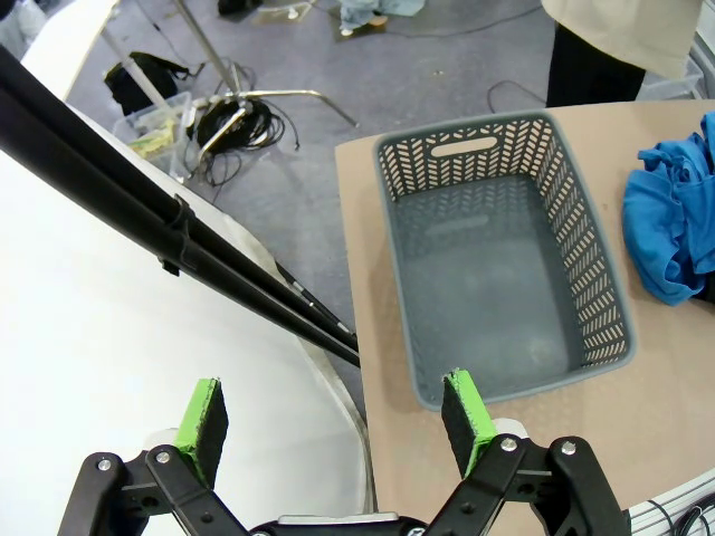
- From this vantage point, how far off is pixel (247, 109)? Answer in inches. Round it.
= 68
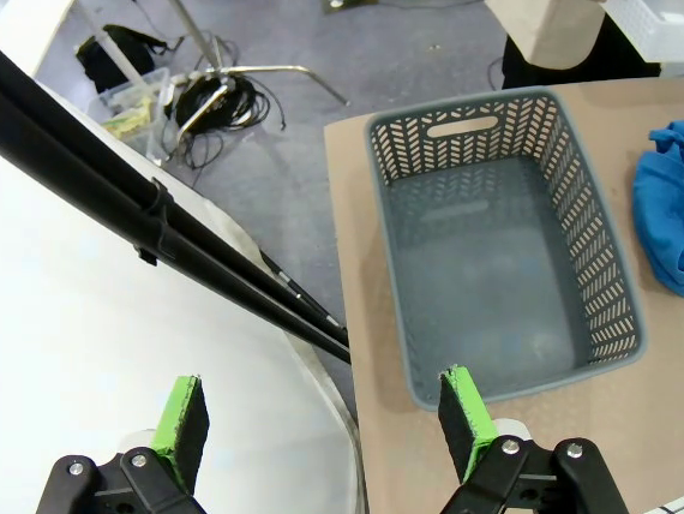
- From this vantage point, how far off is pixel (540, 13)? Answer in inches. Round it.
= 22
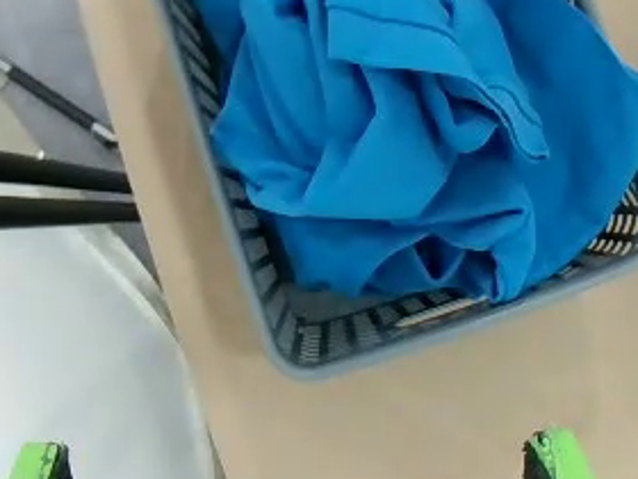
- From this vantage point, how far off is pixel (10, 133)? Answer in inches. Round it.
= 56
